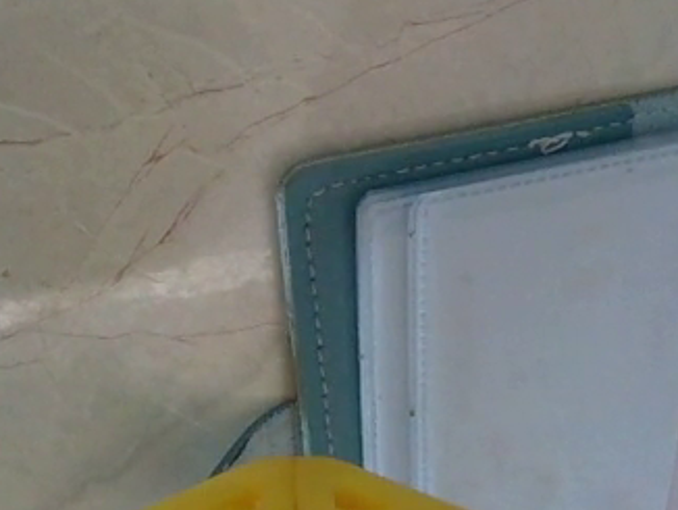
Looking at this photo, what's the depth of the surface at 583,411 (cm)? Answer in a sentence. The surface at 583,411 appears at a camera distance of 14.4 cm.
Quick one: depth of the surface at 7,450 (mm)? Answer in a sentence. Measured from the camera, the surface at 7,450 is 120 mm away.
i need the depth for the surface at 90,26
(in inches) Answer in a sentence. Looking through the camera, the surface at 90,26 is about 3.8 in away.
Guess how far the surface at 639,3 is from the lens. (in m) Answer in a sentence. Measured from the camera, the surface at 639,3 is 0.124 m away.
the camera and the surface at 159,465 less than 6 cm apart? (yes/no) No
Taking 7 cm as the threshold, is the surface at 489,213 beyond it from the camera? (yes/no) Yes
